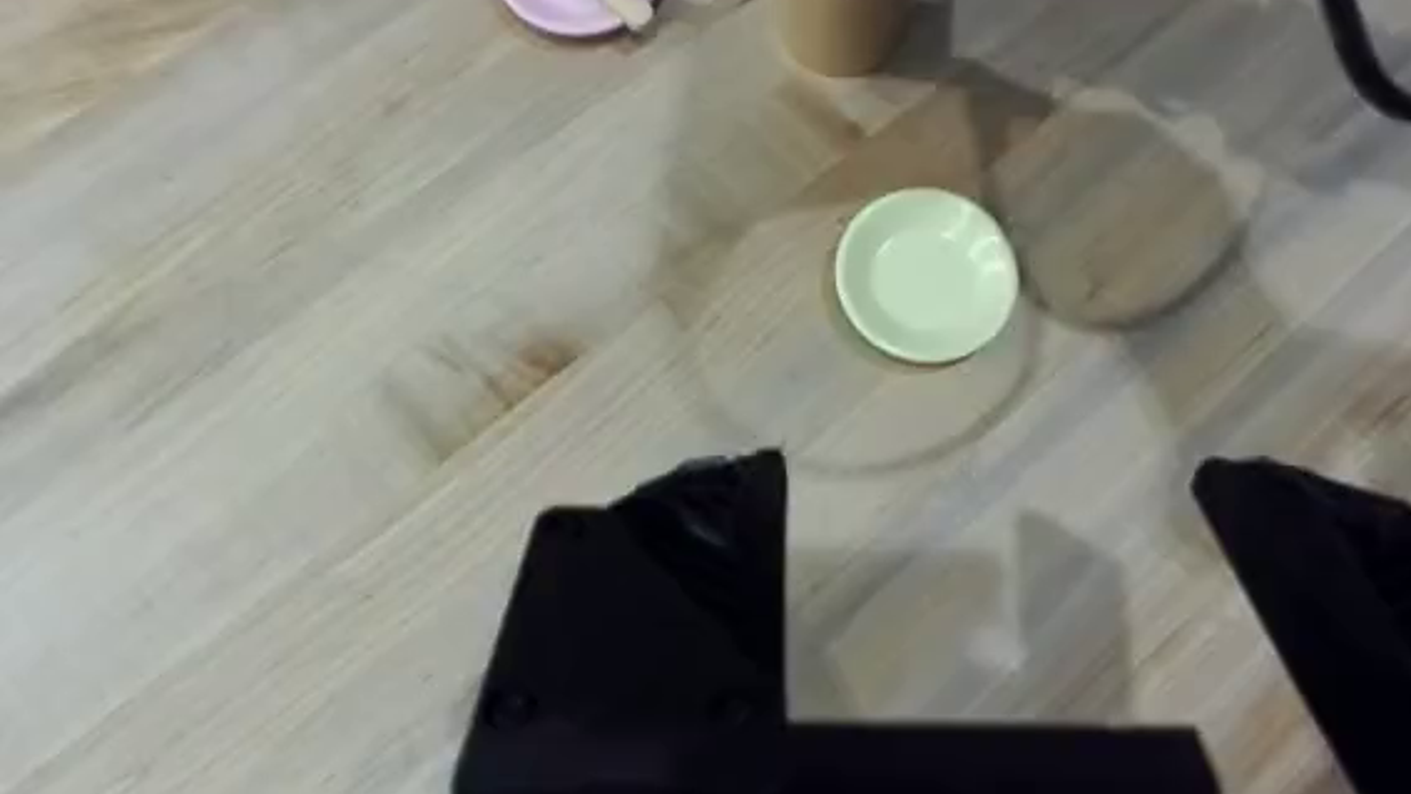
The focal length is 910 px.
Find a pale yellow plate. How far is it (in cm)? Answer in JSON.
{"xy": [926, 265], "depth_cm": 39.9}
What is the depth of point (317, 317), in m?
0.385
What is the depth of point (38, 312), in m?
0.380
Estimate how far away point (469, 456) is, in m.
0.376
